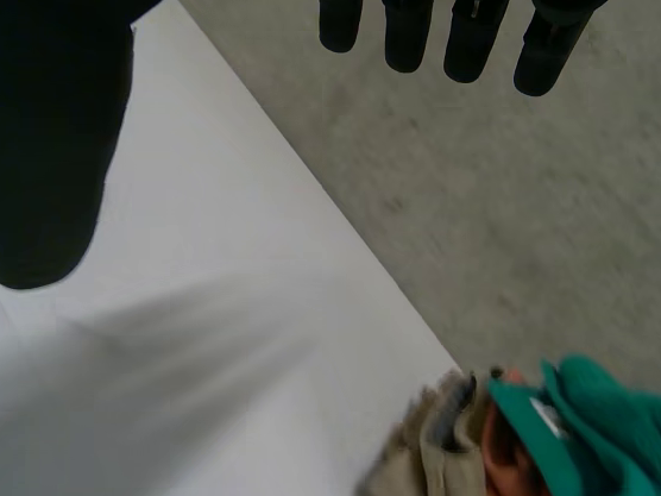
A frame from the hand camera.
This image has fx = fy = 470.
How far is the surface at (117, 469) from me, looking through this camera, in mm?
212 mm, roughly.
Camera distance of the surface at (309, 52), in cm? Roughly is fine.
Close to 72 cm.
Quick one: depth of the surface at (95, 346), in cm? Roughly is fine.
About 24 cm.
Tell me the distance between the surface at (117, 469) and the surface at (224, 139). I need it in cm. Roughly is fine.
I get 40 cm.
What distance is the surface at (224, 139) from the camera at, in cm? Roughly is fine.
Close to 54 cm.
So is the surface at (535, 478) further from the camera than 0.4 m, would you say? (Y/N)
N
